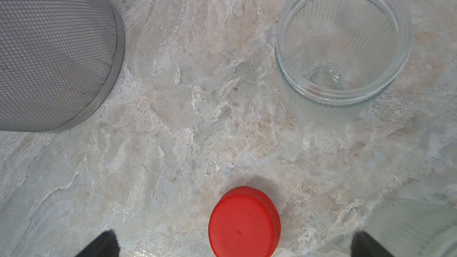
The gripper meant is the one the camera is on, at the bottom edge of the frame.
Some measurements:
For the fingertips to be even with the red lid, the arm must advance 10 cm.
